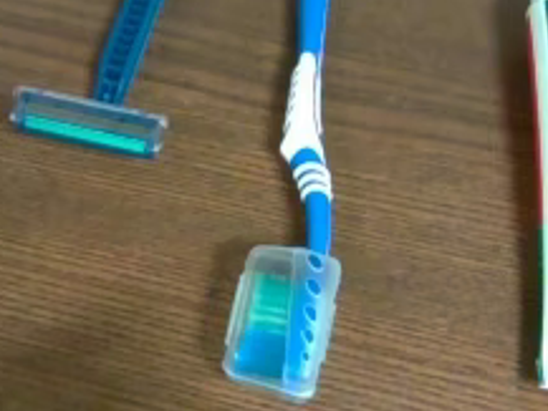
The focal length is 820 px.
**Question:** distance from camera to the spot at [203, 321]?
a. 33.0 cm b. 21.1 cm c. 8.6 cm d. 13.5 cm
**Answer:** b

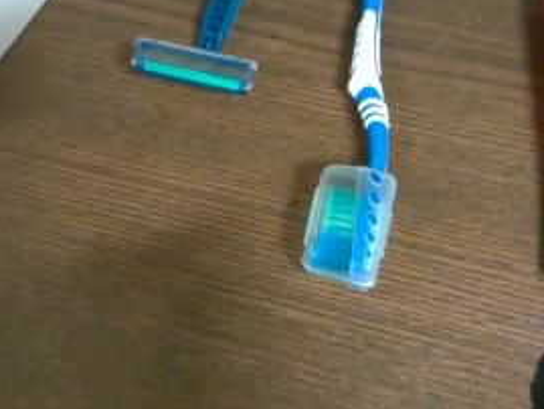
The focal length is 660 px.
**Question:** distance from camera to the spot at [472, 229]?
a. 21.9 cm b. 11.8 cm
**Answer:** a

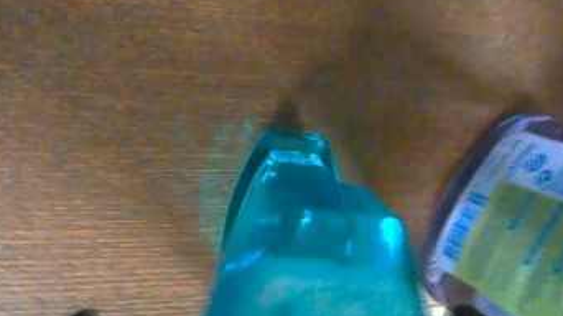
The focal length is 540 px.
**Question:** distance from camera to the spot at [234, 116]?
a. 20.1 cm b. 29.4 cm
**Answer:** a

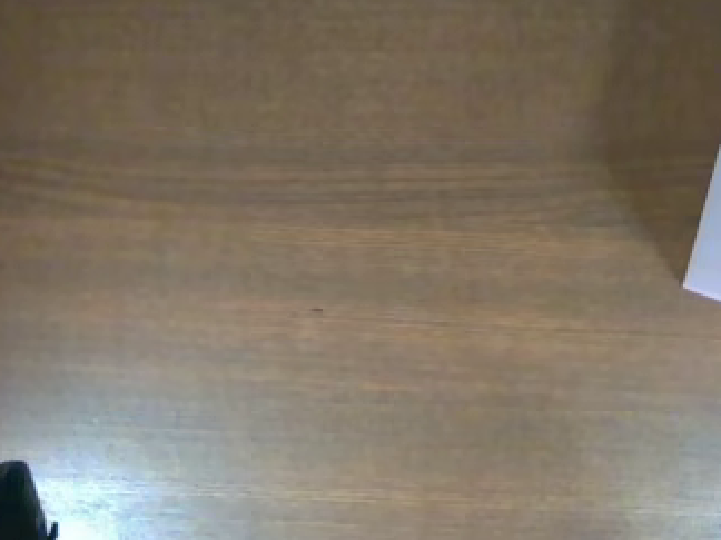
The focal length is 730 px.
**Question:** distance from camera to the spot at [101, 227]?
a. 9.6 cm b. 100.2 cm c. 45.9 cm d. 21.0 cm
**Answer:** c

